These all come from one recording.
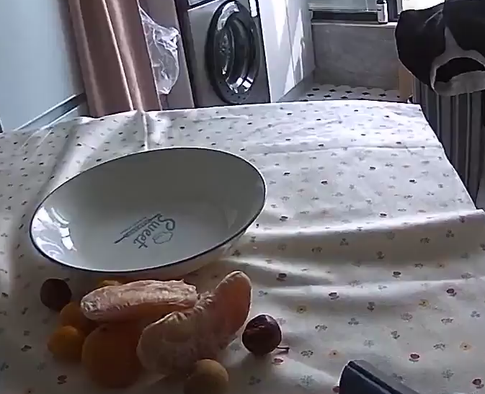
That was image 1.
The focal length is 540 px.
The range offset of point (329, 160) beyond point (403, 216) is 10.3 centimetres.
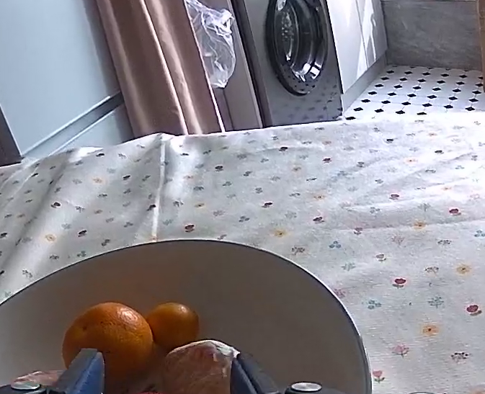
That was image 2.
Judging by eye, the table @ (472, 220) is 30.8 centimetres from the camera.
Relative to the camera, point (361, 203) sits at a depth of 35.2 centimetres.
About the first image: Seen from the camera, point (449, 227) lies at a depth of 41.9 centimetres.
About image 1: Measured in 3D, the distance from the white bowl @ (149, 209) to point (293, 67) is 240.5 centimetres.
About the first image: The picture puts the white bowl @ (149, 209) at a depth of 50.4 centimetres.
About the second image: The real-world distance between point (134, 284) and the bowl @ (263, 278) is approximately 7.2 centimetres.
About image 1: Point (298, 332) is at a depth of 35.3 centimetres.
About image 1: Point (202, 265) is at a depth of 39.4 centimetres.
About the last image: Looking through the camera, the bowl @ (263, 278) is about 25.3 centimetres away.
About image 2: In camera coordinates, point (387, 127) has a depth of 44.5 centimetres.
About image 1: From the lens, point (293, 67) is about 277.9 centimetres away.
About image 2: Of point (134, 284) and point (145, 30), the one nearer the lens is point (134, 284).
